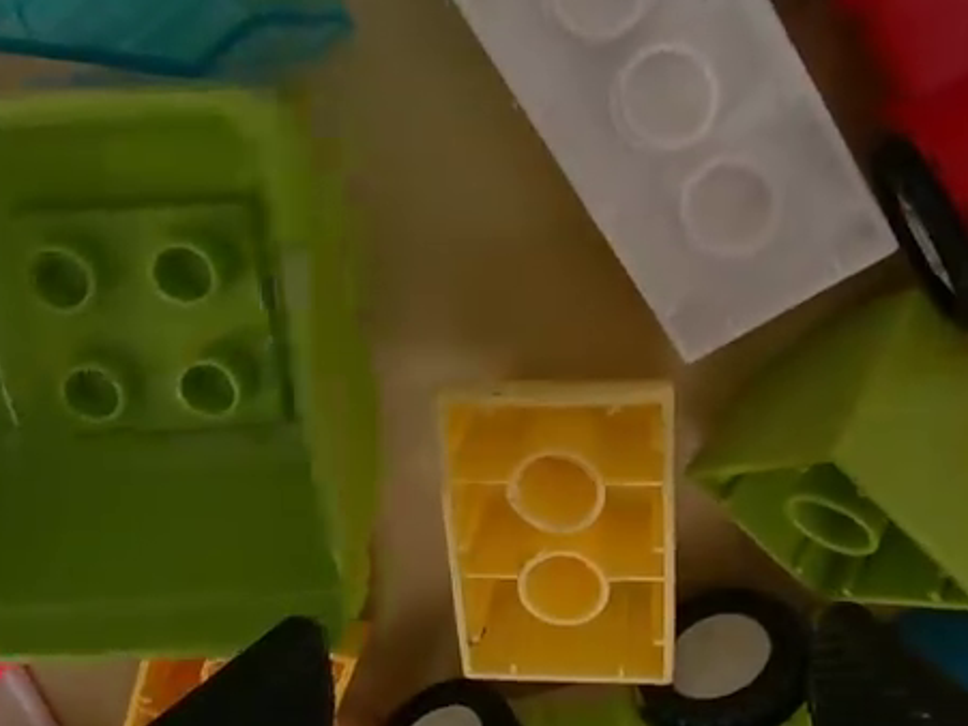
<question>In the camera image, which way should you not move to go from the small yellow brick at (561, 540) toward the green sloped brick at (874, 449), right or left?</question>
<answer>left</answer>
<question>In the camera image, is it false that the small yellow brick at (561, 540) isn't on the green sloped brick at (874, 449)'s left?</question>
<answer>yes</answer>
